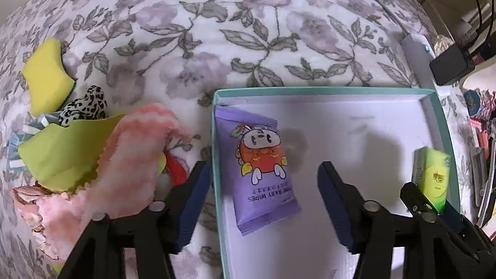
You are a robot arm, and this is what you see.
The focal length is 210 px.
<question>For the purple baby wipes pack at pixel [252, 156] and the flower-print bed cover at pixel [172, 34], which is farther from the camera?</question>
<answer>flower-print bed cover</answer>
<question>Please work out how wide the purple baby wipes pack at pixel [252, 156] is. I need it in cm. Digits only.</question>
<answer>5.4</answer>
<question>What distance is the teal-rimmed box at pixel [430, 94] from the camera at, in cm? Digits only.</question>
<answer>23.2</answer>
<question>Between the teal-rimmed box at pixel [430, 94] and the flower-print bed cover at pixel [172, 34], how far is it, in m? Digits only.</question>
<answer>0.360</answer>
